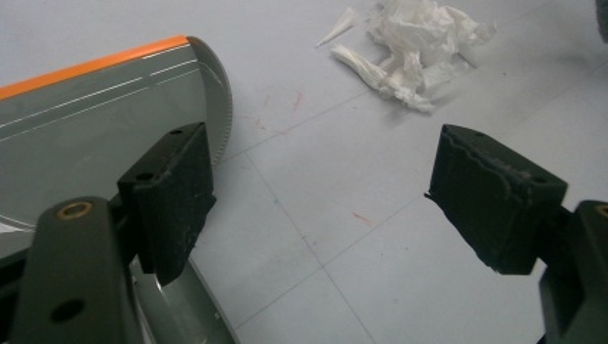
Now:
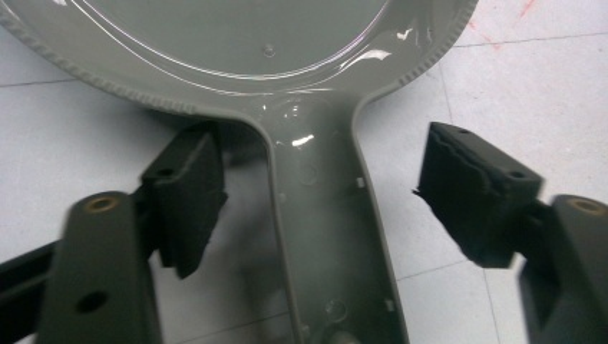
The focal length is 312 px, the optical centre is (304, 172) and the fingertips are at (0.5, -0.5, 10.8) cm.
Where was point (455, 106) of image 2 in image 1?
[269, 179]
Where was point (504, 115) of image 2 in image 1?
[305, 171]
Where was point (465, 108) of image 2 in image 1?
[276, 177]
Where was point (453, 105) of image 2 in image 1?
[267, 178]
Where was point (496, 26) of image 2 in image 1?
[280, 122]
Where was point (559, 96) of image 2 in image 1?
[339, 144]
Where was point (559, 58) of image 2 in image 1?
[329, 123]
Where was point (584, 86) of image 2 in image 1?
[353, 132]
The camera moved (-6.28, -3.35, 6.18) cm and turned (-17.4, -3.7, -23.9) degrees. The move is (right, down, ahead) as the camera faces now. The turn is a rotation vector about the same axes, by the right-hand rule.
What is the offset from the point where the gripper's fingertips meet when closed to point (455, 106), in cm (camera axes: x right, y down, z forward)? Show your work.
In image 1: (269, 179)
Lens distortion: small
With the camera's turn undone = (269, 179) rotated by (17.4, 3.7, 23.9) degrees = (308, 73)
Parallax in x = 308 - 455 = -147 px
Pixels from centre = 308 - 304 = 4 px
Depth = (focal length * move right - pixels from centre * move ahead) / parallax = (312 * (-6.28) - 4 * 6.18) / (-147) = (-1959.36 - 24.72) / (-147) = -1984.08 / (-147) = 13.5 cm
Right of the camera = (x - centre x) * depth / focal length = (455 - 304) * 13.5 / 312 = 6.5 cm
Down from the camera = (y - centre y) * depth / focal length = (106 - 172) * 13.5 / 312 = -2.9 cm
From the fingertips = (right, down, depth) - fingertips = (6.5, -2.9, 13.5) - (0.5, -0.5, 10.8) = (6.0, -2.4, 2.7) cm
Is that point where the fingertips would close? no
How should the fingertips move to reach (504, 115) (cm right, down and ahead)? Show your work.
In image 1: (305, 171)
Lens distortion: small
With the camera's turn undone = (305, 171) rotated by (17.4, 3.7, 23.9) degrees = (346, 81)
Parallax in x = 346 - 504 = -158 px
Pixels from centre = 346 - 304 = 42 px
Depth = (focal length * move right - pixels from centre * move ahead) / parallax = (312 * (-6.28) - 42 * 6.18) / (-158) = (-1959.36 - 259.56) / (-158) = -2218.92 / (-158) = 14.0 cm
Right of the camera = (x - centre x) * depth / focal length = (504 - 304) * 14.0 / 312 = 9.0 cm
Down from the camera = (y - centre y) * depth / focal length = (115 - 172) * 14.0 / 312 = -2.6 cm
From the fingertips = (right, down, depth) - fingertips = (9.0, -2.6, 14.0) - (0.5, -0.5, 10.8) = (8.5, -2.1, 3.2) cm
Is that point where the fingertips would close? no
